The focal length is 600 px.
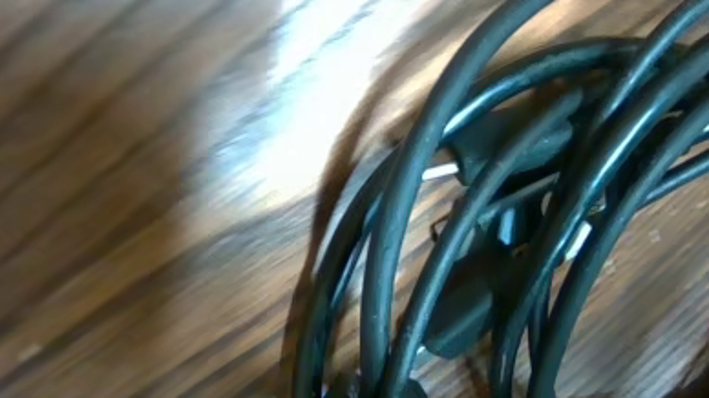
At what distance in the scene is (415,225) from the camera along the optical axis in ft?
0.329

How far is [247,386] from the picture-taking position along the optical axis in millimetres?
98

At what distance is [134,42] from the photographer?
0.254 ft

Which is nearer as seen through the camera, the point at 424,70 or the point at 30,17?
the point at 30,17

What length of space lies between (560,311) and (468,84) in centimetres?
4.2

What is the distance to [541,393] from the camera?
10.4 cm

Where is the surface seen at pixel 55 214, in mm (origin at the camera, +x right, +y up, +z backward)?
(-39, -2, -80)

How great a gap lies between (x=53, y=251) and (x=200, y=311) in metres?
0.022

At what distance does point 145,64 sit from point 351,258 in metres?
0.041

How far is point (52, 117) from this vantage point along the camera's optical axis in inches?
3.02

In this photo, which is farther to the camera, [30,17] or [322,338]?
[322,338]

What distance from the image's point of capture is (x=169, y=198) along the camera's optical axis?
85 millimetres

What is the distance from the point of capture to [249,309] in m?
0.094

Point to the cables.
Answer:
(658,139)

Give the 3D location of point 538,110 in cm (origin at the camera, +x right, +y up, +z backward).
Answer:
(3.1, 1.5, -9.9)

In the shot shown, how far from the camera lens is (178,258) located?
3.45 inches
